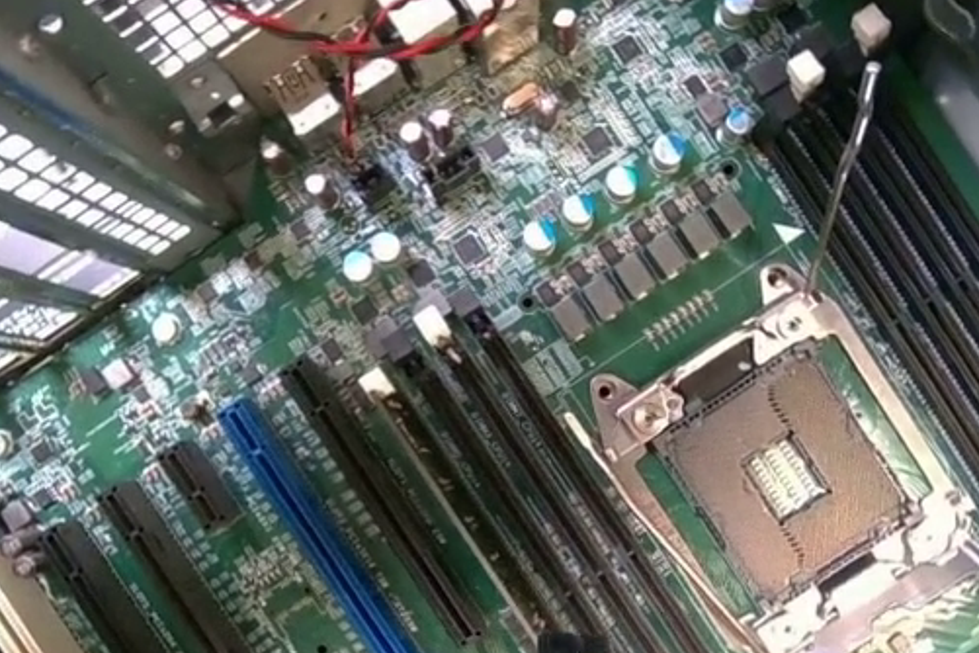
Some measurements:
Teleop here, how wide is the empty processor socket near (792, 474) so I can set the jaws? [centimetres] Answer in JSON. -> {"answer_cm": 4.8}
